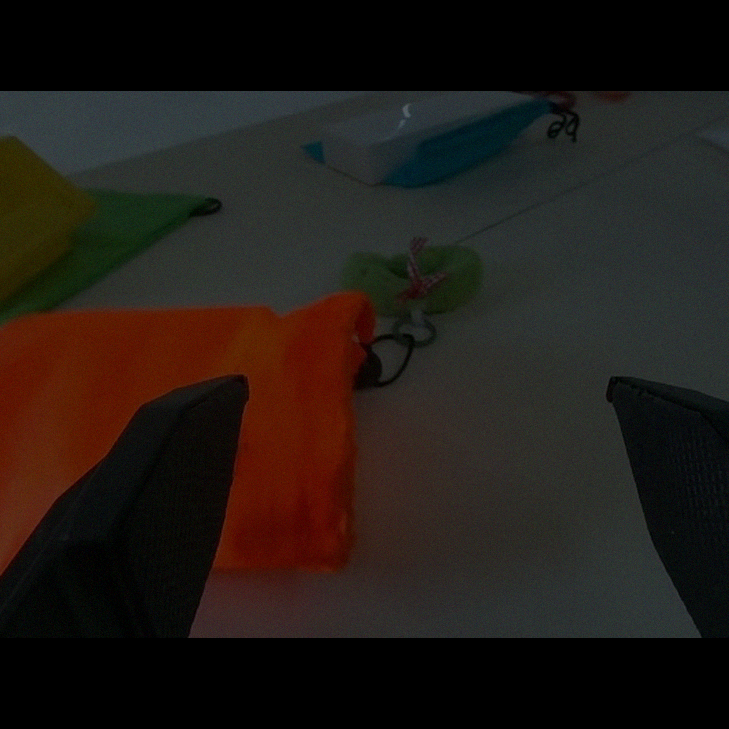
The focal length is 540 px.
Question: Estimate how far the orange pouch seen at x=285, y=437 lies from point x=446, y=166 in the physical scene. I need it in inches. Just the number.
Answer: 14.2

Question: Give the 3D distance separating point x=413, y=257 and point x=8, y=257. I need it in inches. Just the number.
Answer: 9.3

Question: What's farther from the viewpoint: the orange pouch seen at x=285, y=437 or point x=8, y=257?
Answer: point x=8, y=257

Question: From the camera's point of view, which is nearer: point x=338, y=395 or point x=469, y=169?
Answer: point x=338, y=395

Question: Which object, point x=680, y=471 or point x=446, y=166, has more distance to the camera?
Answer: point x=446, y=166

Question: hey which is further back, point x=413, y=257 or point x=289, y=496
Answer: point x=413, y=257

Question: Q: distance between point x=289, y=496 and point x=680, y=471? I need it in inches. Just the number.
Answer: 4.3

